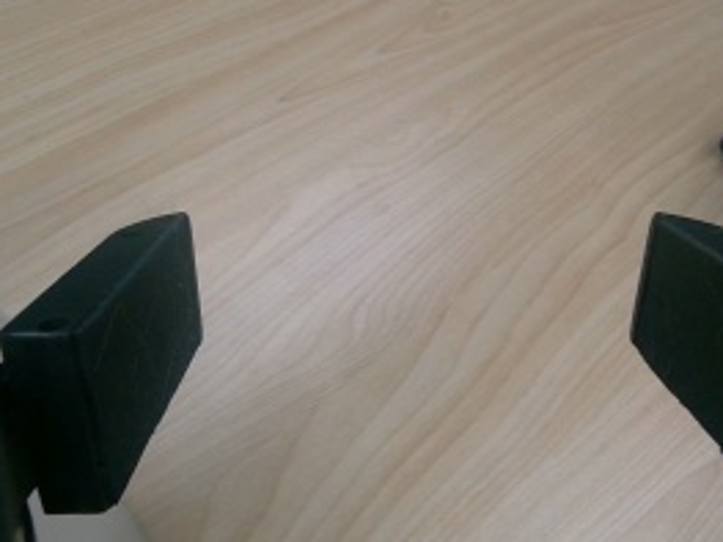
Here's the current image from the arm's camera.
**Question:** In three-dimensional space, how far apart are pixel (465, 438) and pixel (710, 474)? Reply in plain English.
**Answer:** Best guess: 11.7 cm.

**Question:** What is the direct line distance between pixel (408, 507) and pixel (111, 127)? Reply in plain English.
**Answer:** That's roughly 25.5 cm.

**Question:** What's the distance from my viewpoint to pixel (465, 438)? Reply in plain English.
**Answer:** It's roughly 27.1 cm from the lens.

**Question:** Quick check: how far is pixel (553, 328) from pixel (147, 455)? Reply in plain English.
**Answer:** About 20.1 cm, straight-line.

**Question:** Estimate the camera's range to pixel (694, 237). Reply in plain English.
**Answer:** 8.8 cm.

